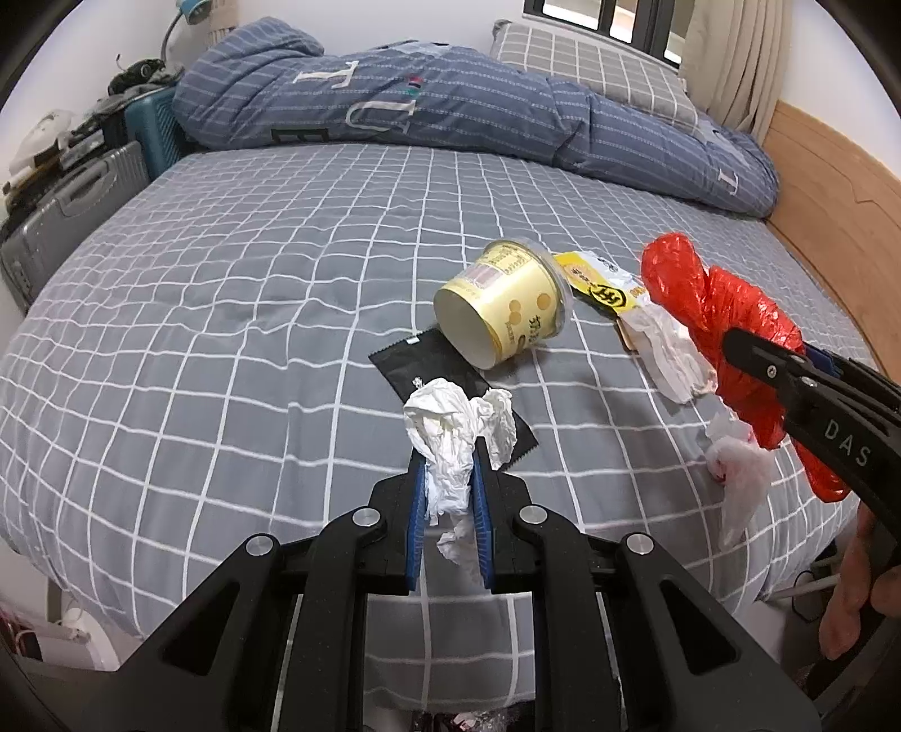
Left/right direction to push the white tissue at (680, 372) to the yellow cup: left.
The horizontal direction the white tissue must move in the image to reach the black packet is left.
